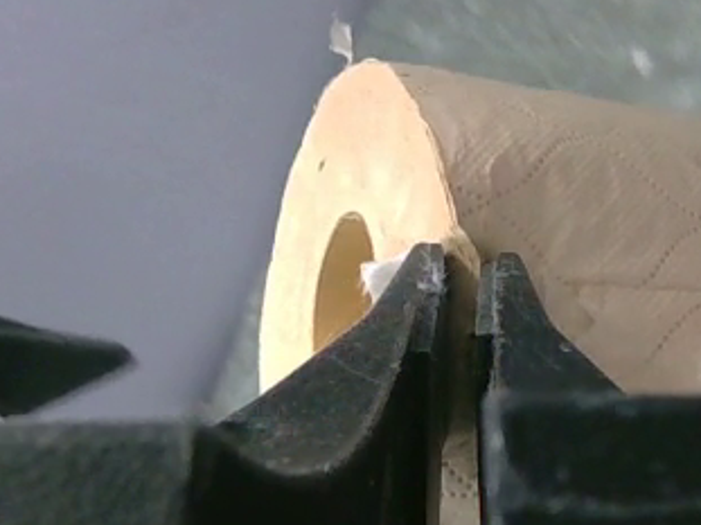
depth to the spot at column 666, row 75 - 48.5 cm
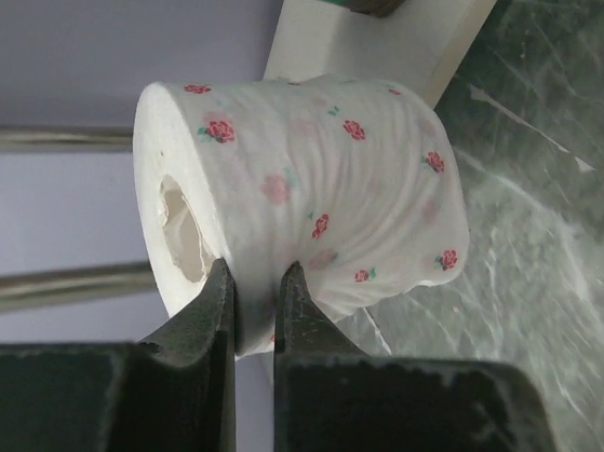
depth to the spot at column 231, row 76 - 42.1 cm
